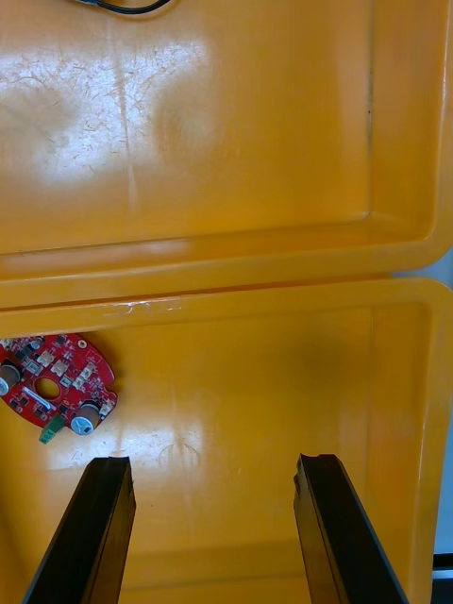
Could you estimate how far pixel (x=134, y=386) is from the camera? 27.3 cm
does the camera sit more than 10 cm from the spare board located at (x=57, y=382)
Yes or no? yes
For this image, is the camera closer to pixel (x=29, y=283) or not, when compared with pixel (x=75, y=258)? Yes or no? yes
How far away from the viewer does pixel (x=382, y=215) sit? 22.9 cm
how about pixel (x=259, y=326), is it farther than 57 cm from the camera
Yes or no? no
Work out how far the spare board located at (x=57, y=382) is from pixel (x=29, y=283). 10.2 cm
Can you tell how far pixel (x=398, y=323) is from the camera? 23.1 cm
